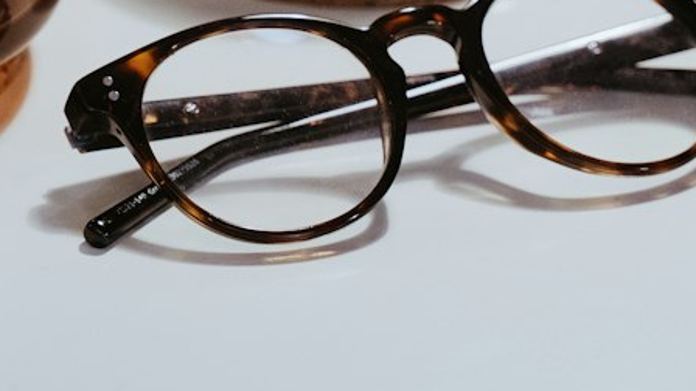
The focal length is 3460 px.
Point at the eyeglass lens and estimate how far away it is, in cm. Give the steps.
Position in the image: (305, 148)
Edge pixels: (149, 78), (382, 168)
Size in pixels = √((382 − 149)² + (168 − 78)²) = 250 px
Physical size ≈ 5.0 cm
Distance from the camera = focal length × physical size / size in pixels = 3460 × 5.0 / 250 = 69.2 cm
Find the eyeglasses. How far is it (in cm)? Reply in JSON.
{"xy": [359, 95], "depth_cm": 69.8}
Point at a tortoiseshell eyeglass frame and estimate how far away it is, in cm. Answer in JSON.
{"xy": [392, 95], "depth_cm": 67.4}
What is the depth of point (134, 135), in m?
0.669
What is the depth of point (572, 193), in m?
0.682
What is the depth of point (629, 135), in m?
0.700
